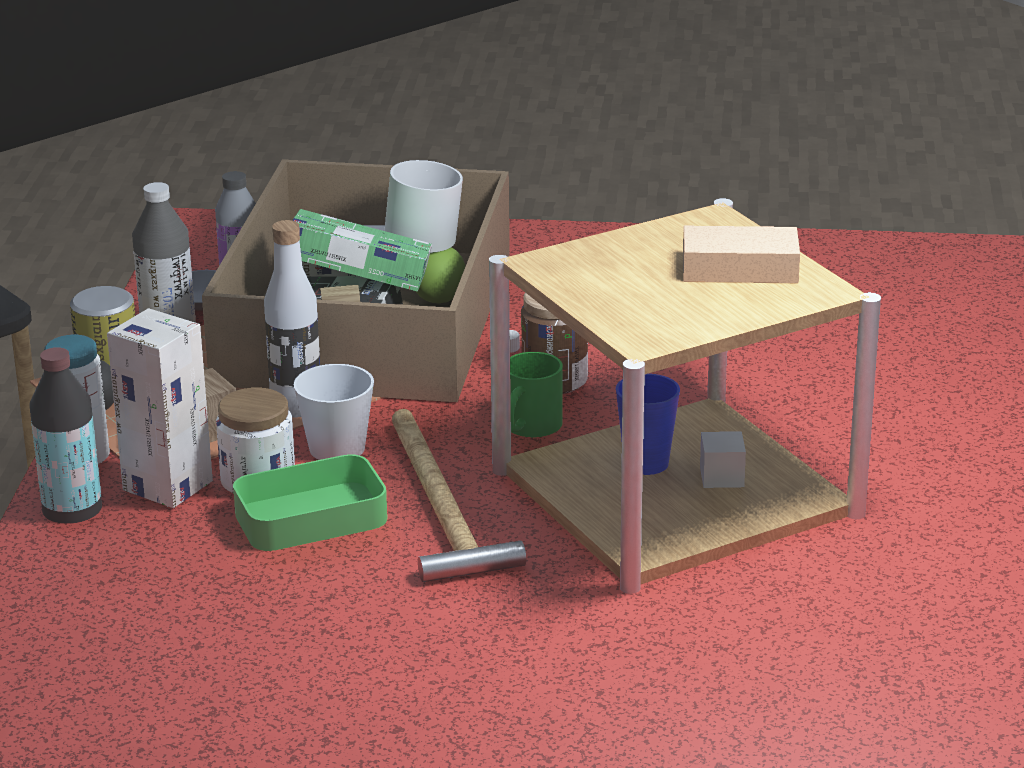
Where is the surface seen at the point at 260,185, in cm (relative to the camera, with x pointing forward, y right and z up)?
(541.4, -56.3, 44.5)

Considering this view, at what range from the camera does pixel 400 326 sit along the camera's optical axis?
9.175 feet

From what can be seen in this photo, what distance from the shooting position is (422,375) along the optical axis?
2823 mm

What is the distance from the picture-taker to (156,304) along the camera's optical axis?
2.939 metres

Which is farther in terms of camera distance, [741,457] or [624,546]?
[741,457]

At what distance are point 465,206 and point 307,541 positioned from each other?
71.7 cm

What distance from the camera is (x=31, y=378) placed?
391.9 centimetres

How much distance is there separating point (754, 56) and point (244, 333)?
11.356 ft

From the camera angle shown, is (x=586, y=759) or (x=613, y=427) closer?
(x=586, y=759)

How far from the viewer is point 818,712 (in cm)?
230.2

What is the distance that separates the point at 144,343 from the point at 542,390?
0.466 m

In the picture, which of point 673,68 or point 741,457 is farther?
point 673,68

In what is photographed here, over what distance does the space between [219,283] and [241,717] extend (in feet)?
2.342

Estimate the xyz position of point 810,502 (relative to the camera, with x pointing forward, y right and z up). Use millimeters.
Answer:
(2607, 322, -128)

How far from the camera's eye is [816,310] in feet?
8.078

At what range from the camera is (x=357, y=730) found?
2284mm

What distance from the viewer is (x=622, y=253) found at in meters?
2.584
